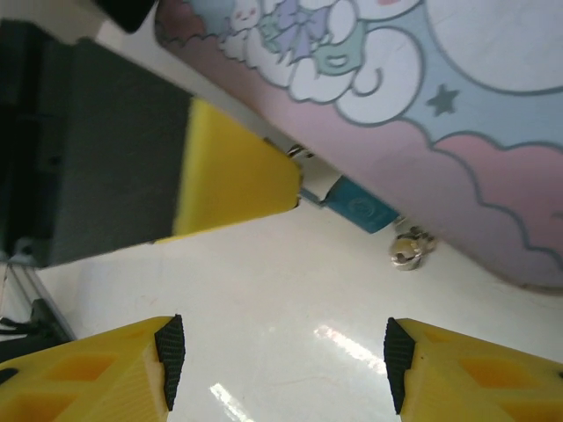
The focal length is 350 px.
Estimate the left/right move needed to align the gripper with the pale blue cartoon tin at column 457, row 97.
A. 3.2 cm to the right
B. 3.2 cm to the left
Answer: A
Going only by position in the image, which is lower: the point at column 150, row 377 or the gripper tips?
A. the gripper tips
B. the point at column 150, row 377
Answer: B
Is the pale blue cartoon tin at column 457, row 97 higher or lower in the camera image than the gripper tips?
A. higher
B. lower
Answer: A
